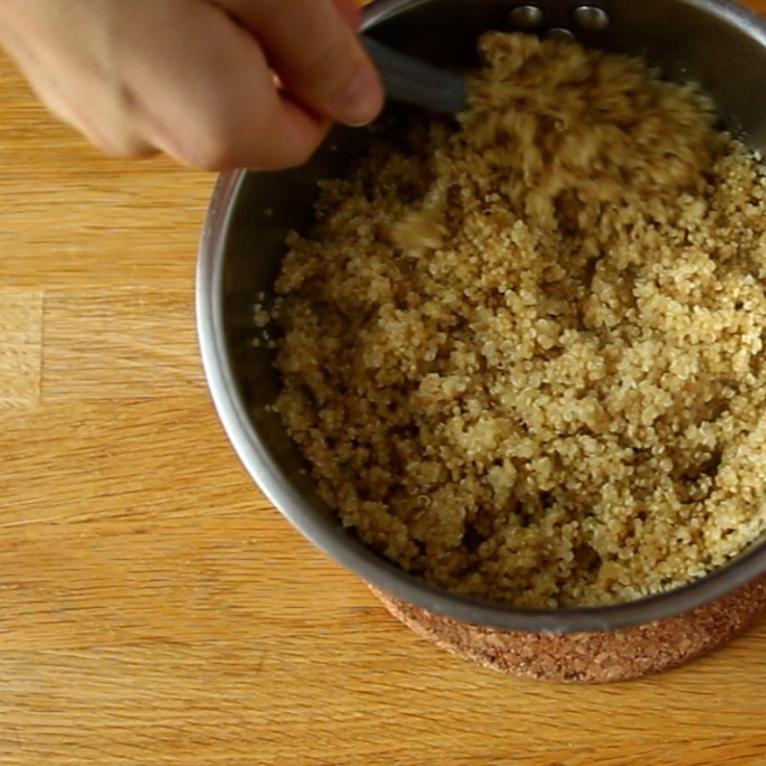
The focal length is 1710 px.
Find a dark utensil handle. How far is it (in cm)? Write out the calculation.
Location: (416, 80)
Edges: (360, 41), (464, 105)
Apparent span = √((464 - 360)² + (105 - 41)²) = 122 px
Real span ≈ 4.0 cm
Distance from the camera = focal length · real span / apparent span = 1710 · 4.0 / 122 = 56.1 cm
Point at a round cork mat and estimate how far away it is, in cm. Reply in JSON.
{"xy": [601, 644], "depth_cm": 59.4}
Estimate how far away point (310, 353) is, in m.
0.58
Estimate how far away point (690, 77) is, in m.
0.60
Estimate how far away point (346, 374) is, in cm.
58.6
